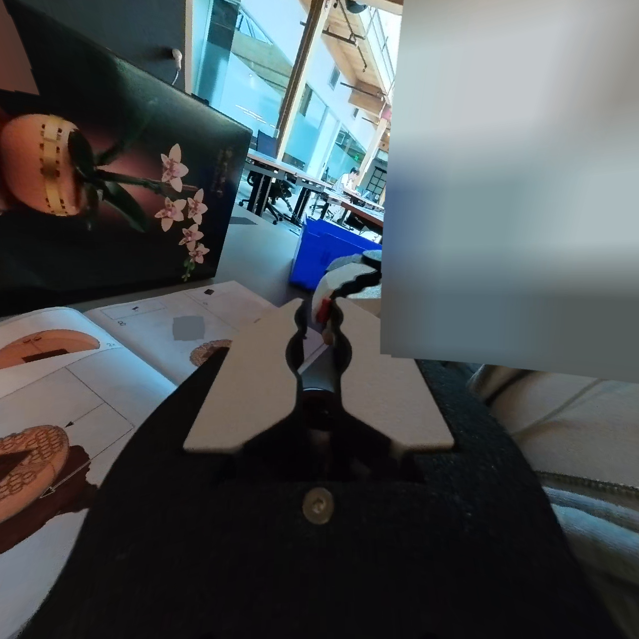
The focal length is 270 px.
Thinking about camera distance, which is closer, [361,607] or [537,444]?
[361,607]

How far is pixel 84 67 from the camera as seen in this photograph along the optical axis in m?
0.166

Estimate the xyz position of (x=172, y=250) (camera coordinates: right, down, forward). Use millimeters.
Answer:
(-162, -76, 295)

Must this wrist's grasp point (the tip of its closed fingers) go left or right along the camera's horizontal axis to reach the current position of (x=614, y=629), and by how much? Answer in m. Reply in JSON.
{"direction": "right", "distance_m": 0.043}

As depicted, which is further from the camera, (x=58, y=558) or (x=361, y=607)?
(x=58, y=558)

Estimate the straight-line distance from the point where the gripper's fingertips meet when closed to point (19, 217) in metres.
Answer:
0.210

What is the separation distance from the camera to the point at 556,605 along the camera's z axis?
3.9cm

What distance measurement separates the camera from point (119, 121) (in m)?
0.194

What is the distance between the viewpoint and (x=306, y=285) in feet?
1.543

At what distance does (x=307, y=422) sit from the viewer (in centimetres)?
21.1

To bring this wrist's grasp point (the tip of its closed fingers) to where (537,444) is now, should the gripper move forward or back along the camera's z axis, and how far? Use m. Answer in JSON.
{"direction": "forward", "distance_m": 0.058}

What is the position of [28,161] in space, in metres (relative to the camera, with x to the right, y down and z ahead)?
(-0.181, -0.098, 0.167)

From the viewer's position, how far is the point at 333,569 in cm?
4.2

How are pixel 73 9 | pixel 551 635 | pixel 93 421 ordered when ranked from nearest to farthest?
pixel 551 635 → pixel 93 421 → pixel 73 9

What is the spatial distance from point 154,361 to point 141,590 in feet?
0.690

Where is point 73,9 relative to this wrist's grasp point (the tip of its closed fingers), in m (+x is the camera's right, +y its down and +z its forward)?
(-0.212, -0.258, 0.086)

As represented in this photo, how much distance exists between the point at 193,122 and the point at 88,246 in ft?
0.462

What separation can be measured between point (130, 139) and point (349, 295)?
0.210 m

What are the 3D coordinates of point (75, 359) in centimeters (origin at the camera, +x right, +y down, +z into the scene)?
(-16.8, 2.8, 18.4)

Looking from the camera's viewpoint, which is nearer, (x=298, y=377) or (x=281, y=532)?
(x=281, y=532)

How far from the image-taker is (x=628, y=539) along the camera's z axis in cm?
12.1

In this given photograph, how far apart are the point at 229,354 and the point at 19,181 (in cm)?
20.2

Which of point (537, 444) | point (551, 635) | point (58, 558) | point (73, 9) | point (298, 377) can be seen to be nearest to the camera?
point (551, 635)

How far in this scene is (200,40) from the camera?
4.206m

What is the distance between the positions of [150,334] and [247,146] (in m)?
0.230

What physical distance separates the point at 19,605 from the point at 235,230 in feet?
2.026

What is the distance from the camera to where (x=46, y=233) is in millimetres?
193
